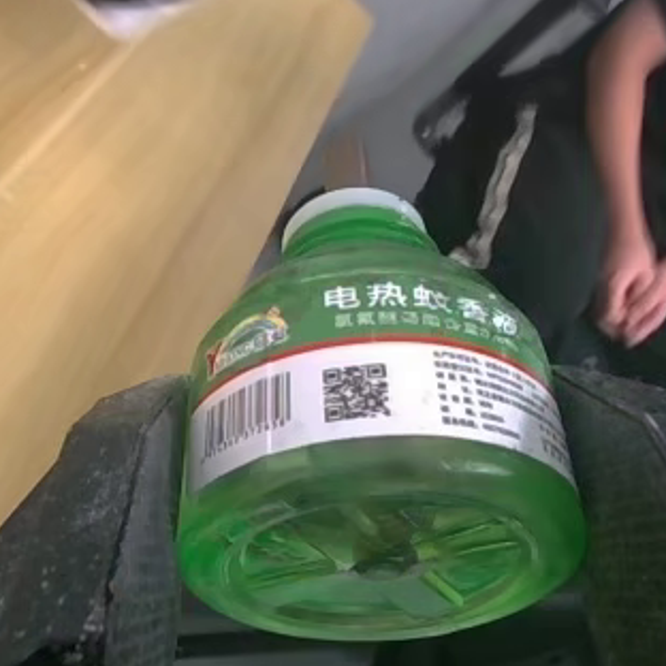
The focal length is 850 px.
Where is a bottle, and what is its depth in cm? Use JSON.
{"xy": [378, 487], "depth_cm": 7.5}
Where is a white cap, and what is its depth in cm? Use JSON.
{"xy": [351, 197], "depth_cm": 11.6}
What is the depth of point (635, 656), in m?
0.074
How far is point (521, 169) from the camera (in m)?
1.047
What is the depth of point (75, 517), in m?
0.069
